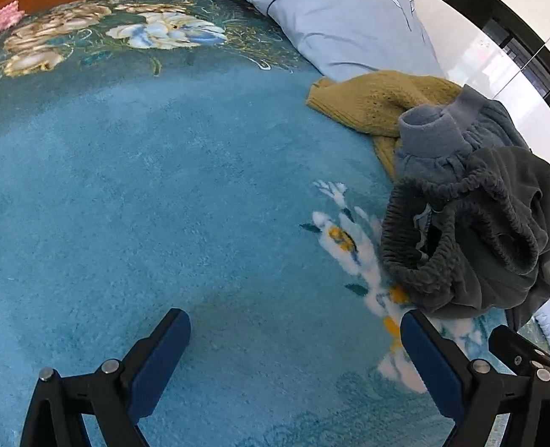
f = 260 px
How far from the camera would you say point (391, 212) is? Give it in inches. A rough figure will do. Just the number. 8
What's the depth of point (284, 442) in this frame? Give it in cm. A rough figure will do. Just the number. 9
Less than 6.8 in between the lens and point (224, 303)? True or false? true
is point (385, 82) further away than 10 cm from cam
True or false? true
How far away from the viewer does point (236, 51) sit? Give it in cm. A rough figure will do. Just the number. 31
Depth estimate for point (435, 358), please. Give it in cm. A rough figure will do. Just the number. 7
